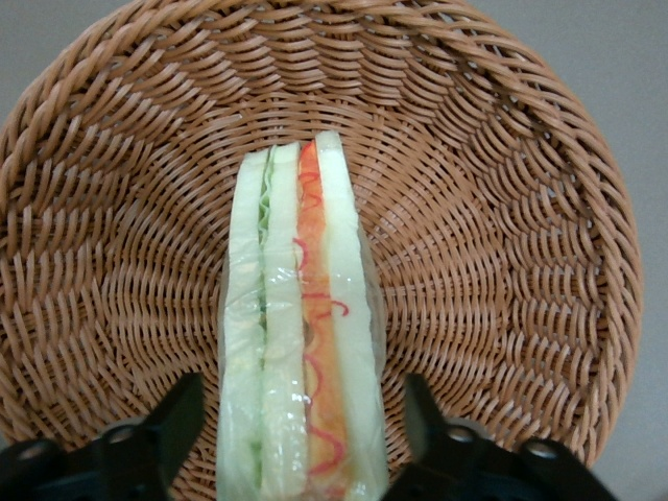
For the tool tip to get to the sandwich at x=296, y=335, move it 1 millimeter to the left, 32 millimeters up and 29 millimeters back.
